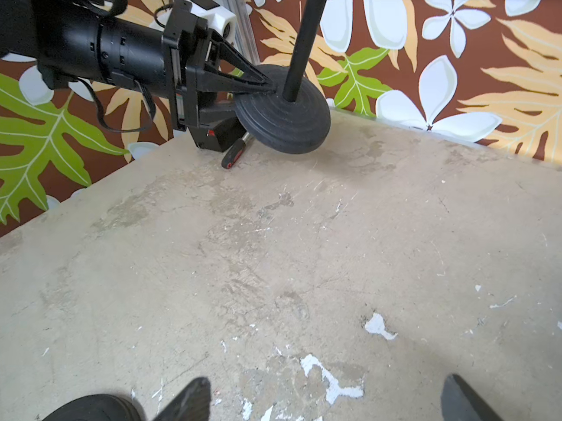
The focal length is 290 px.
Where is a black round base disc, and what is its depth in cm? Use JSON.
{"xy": [289, 127], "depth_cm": 30.7}
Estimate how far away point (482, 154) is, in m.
0.446
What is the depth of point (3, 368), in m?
0.312
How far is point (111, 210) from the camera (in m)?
0.477
